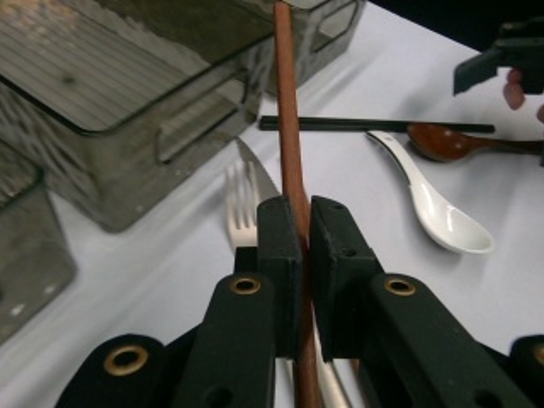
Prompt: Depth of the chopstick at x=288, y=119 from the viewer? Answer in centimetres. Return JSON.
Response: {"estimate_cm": 12.2}

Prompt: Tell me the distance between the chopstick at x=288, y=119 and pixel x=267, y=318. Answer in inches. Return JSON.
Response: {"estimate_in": 3.0}

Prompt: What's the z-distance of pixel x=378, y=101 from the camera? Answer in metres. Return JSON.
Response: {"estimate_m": 0.347}

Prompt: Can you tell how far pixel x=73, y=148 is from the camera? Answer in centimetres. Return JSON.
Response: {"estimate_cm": 16.2}

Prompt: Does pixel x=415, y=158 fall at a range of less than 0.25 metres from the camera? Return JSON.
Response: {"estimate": false}

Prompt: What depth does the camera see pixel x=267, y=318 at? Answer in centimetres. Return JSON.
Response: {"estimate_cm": 6.2}

